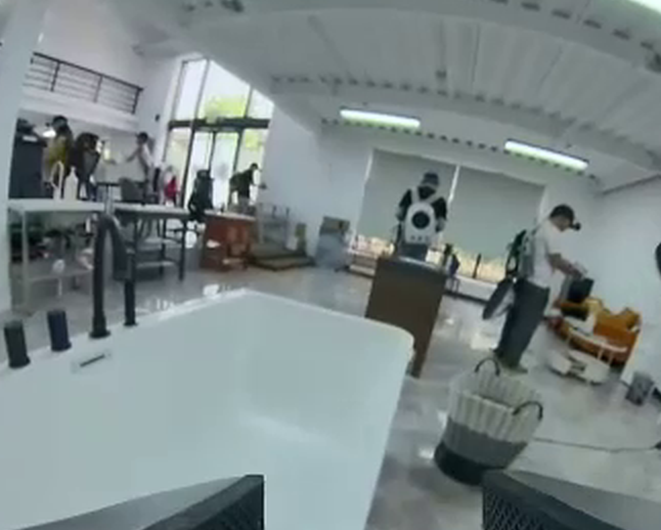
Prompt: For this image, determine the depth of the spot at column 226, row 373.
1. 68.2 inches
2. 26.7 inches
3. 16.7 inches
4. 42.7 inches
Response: 4

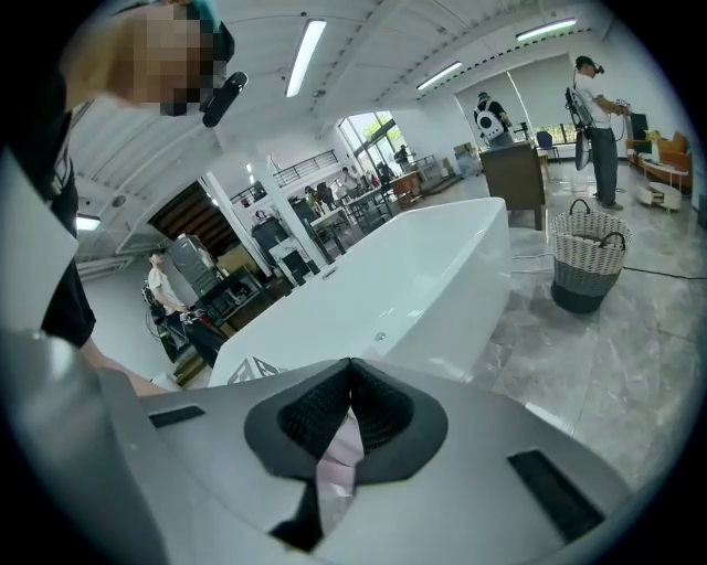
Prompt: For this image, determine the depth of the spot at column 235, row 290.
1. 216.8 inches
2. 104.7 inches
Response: 2

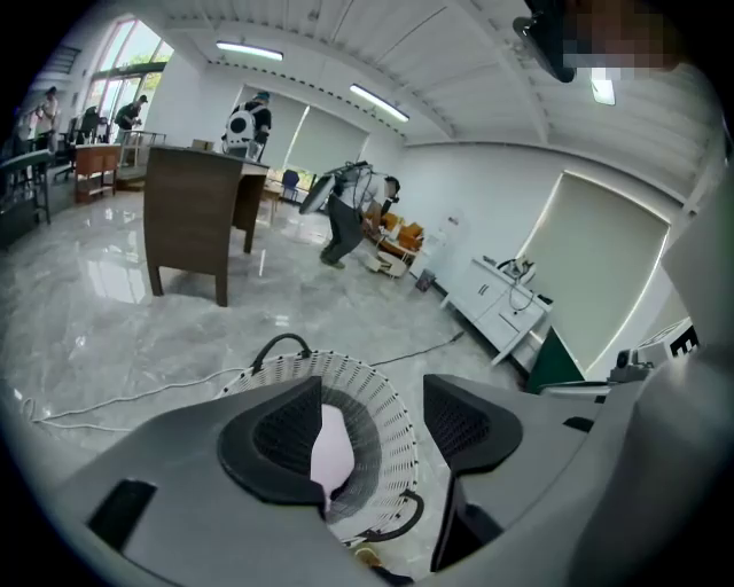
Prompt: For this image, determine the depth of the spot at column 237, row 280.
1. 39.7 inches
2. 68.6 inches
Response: 1

